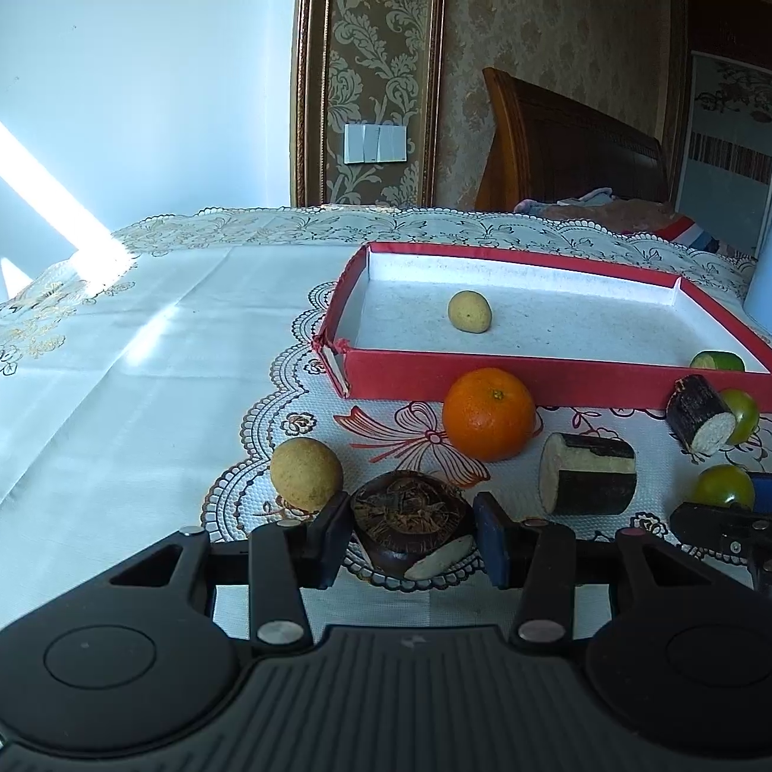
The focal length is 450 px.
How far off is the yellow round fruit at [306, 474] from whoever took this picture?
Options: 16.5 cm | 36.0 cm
16.5 cm
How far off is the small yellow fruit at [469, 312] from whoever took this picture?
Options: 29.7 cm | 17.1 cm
29.7 cm
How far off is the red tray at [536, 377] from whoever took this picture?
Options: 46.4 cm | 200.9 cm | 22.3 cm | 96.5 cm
22.3 cm
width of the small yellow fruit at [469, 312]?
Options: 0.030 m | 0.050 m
0.030 m
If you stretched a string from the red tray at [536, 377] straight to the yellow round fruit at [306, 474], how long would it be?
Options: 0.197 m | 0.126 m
0.126 m
